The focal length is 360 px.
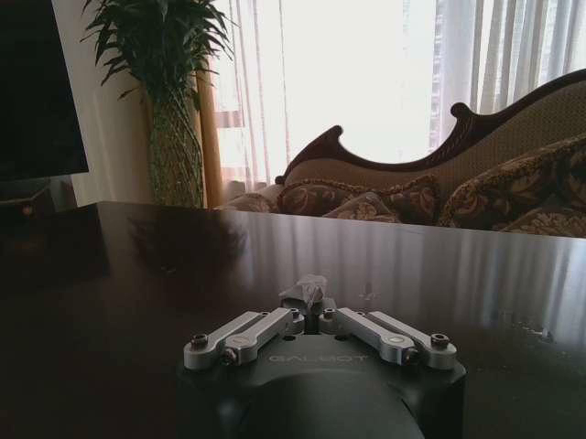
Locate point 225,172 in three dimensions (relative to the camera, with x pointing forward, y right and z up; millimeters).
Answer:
(2847, -498, 396)

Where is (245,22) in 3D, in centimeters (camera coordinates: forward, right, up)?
(241.2, -28.9, 135.8)

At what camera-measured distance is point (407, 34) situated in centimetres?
201.7

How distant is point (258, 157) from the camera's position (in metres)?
2.678

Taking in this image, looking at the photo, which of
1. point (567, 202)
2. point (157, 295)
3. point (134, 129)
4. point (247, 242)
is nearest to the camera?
point (157, 295)

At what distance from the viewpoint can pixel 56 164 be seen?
207.7cm

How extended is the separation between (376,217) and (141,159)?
216.3cm

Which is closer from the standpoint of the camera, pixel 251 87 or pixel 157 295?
pixel 157 295

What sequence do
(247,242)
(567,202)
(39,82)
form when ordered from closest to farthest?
(247,242)
(567,202)
(39,82)

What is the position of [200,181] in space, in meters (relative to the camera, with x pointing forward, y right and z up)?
(2.181, -0.533, 0.248)

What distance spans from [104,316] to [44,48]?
2218 mm

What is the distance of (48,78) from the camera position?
1966 mm

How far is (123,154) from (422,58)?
2155mm

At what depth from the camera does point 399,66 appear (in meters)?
2.084

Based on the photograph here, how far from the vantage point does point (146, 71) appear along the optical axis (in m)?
1.877

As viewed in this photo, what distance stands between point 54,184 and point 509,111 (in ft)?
8.458

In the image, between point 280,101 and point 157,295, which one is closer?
point 157,295

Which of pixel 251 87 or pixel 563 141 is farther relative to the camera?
pixel 251 87

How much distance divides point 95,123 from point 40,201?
2.219 feet

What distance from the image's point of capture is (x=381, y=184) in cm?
165.8

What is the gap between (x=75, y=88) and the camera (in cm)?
228.8

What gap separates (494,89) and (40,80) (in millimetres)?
2487

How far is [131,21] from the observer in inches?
68.34
